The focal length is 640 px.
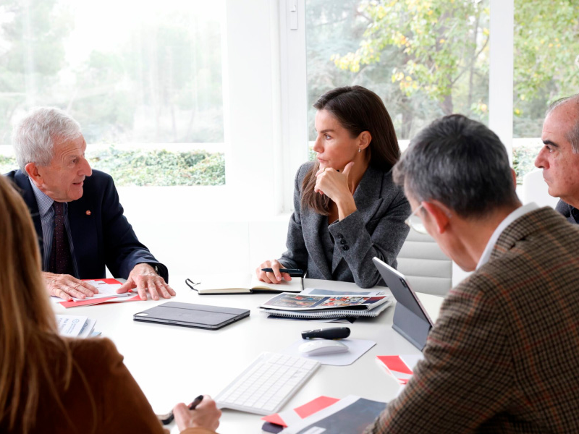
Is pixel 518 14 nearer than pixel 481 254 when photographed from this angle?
No

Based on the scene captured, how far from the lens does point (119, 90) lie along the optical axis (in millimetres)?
3929

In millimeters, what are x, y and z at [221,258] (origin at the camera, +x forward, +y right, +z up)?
(3643, -387, -238)

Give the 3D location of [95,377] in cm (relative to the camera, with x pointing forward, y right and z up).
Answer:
(98, -30, -25)

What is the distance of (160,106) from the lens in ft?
12.9

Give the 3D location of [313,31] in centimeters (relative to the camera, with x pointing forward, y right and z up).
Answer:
(372, 14, 108)

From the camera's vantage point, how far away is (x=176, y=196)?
3.99m

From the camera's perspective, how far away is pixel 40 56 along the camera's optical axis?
12.9 ft

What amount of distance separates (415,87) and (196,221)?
1.46 m

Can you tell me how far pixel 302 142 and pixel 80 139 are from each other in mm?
1520

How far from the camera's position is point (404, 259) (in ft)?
9.77

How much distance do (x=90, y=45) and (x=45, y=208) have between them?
1.64m

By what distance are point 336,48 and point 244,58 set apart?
54 cm

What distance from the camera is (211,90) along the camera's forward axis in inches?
152

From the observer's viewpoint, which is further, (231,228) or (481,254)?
(231,228)

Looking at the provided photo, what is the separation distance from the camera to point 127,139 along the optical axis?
3980 mm

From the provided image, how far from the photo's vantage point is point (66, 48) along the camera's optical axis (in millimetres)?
3912

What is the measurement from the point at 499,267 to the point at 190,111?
123 inches

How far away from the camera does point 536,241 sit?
1.06 metres

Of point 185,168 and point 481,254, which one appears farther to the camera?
point 185,168

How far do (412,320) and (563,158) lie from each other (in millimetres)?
913
